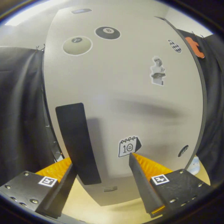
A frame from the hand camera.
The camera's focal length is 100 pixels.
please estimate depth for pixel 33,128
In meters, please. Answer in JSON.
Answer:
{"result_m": 0.801}
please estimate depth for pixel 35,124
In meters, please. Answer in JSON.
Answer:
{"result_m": 0.824}
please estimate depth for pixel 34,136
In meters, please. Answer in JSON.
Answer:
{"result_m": 0.805}
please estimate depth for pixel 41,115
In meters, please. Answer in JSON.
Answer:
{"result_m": 0.881}
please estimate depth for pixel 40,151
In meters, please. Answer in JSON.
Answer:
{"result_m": 0.826}
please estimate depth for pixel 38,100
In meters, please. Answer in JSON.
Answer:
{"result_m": 0.853}
